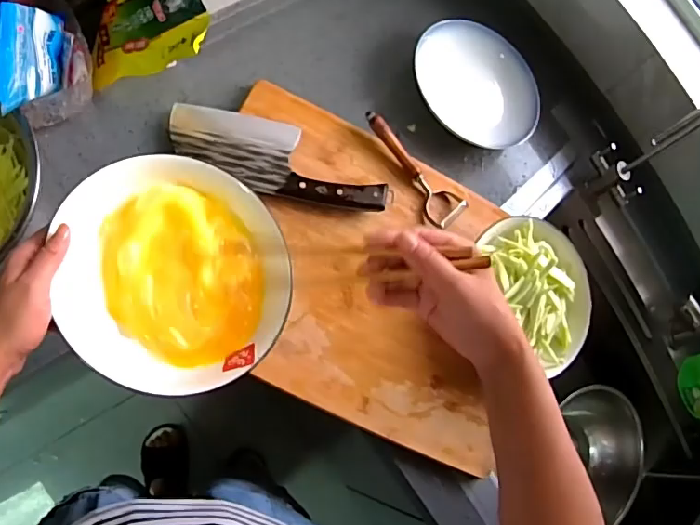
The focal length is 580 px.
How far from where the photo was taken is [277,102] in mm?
675

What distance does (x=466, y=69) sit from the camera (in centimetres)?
75.8

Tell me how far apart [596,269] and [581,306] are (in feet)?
0.626

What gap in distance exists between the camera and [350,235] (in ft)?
2.211

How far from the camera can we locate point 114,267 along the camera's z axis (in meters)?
0.439

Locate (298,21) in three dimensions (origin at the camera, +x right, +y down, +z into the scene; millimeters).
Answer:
(-61, -335, 751)

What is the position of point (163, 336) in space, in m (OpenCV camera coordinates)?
(-0.146, 0.061, 0.440)

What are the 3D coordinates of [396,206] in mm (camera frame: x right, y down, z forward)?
(58, -67, 702)

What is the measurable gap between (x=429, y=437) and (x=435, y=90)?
1.436ft

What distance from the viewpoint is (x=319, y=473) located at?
1.317 metres

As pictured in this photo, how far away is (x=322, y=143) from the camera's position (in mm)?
692

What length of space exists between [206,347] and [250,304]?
0.053 m

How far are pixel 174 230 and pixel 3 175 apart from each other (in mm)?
246

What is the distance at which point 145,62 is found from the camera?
23.78 inches

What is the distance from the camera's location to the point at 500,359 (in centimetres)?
43.2

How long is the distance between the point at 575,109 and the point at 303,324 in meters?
0.590

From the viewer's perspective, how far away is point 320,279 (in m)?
0.655

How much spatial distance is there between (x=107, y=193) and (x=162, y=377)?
0.161 meters
